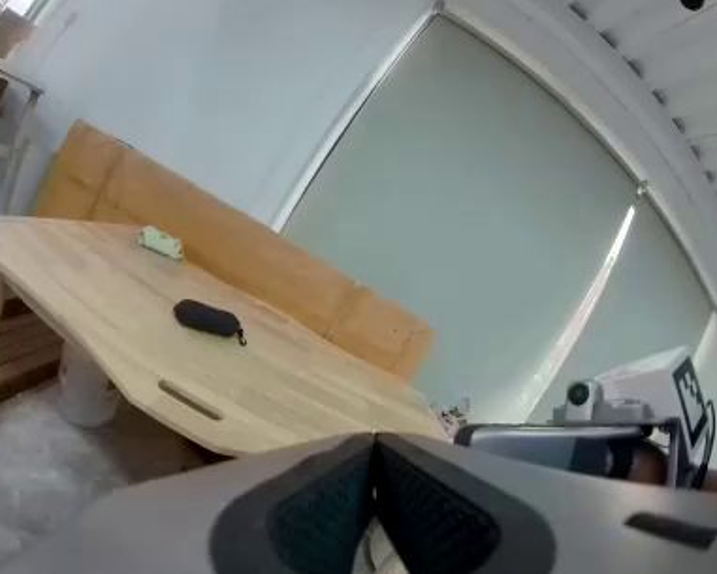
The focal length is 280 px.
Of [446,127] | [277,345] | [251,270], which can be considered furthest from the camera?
[446,127]

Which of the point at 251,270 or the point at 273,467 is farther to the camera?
the point at 251,270

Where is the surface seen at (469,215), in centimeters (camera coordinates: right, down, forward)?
(55.3, -36.2, 134.5)

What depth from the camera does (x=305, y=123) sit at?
1102 mm

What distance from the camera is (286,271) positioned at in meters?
1.11

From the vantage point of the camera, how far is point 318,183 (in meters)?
1.29

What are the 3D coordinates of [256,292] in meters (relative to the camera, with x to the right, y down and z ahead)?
(-0.404, 0.021, 1.099)

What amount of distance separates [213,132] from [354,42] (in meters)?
0.76

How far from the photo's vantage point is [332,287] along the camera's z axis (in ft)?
3.76

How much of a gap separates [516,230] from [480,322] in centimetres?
52.6

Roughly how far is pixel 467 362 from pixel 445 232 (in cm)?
68.3

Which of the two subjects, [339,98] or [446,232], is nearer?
[339,98]

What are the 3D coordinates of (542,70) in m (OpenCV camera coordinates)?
(1.042, -1.259, 1.227)

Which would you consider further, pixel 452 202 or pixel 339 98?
pixel 452 202

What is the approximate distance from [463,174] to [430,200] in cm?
23.3

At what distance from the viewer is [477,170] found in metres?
1.33

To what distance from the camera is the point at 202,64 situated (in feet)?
3.40

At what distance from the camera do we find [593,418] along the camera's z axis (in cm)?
15.2

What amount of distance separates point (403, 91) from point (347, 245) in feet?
2.78

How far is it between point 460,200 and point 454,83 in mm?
646

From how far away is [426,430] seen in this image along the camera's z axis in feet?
2.66

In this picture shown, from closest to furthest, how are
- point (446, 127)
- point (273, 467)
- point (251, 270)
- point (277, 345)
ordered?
point (273, 467), point (277, 345), point (251, 270), point (446, 127)

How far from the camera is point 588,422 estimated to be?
0.15 metres
